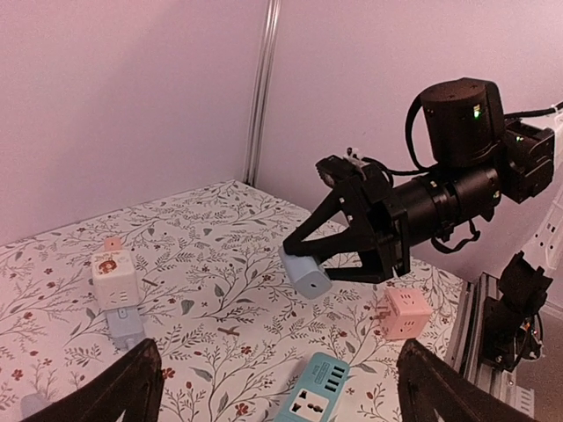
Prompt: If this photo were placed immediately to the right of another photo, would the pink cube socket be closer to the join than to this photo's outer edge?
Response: no

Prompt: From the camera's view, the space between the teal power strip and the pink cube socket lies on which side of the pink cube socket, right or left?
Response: left

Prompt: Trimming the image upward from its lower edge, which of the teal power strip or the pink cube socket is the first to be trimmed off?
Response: the teal power strip

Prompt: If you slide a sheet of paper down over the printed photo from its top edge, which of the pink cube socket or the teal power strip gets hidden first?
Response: the pink cube socket

